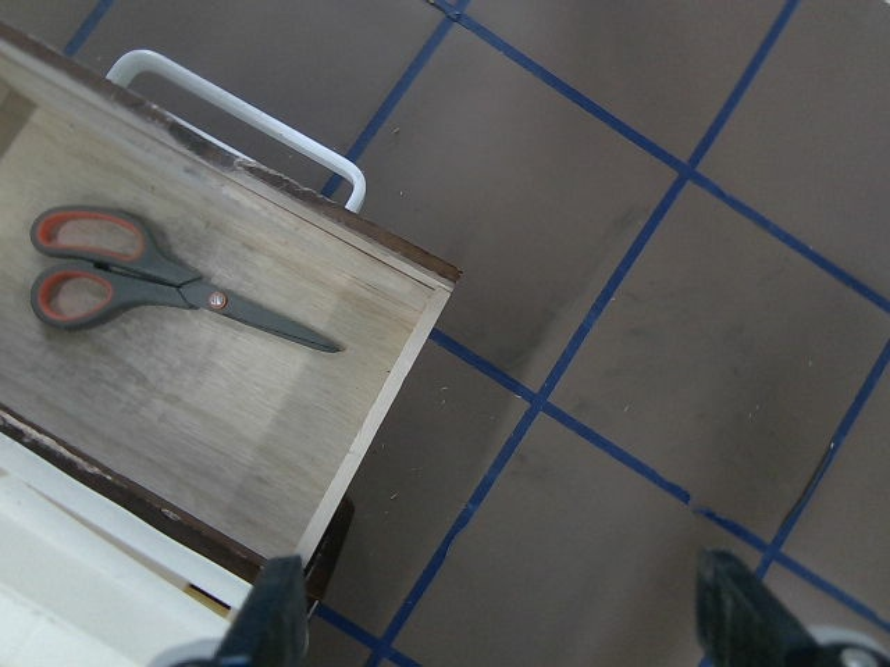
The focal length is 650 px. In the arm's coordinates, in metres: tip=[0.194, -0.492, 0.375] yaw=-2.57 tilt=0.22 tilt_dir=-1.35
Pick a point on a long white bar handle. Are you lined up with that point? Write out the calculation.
Long white bar handle: at (141, 61)
Where the gripper would land: (433, 453)
Gap right in the picture ≈ -0.176 m
Gap up in the picture ≈ 0.246 m
Picture right, in the arm's axes = (cos(yaw), sin(yaw)) = (cos(-2.57), sin(-2.57)) = (-0.841, -0.541)
Picture up, in the arm's axes = (-sin(yaw), cos(yaw)) = (0.541, -0.841)
Move = gap right × picture right + gap up × picture up = -0.176 × (-0.841, -0.541) + 0.246 × (0.541, -0.841) = (0.281, -0.112) m
New position = tip + move = (0.194, -0.492) + (0.281, -0.112) = (0.475, -0.604) m
Length of the move = √(0.281² + (-0.112)²) = 0.302 m
Lined up (within 0.02 m)? 0.302 ≥ 0.02, so no
